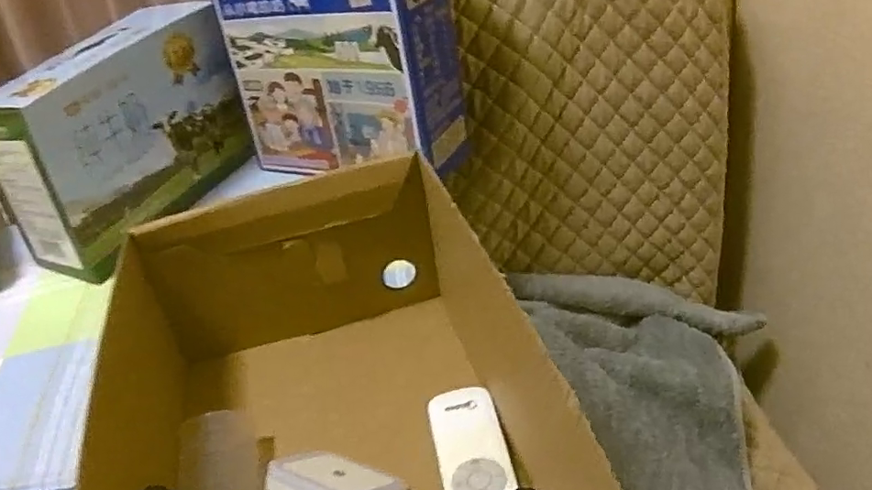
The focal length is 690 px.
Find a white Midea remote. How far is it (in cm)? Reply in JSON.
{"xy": [477, 472], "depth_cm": 38.4}
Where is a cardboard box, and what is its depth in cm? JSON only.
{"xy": [258, 302], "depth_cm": 50.8}
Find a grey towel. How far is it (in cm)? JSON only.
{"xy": [655, 386], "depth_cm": 70.8}
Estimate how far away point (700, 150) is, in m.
0.747
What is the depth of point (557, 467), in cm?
30.8
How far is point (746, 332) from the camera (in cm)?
78.5
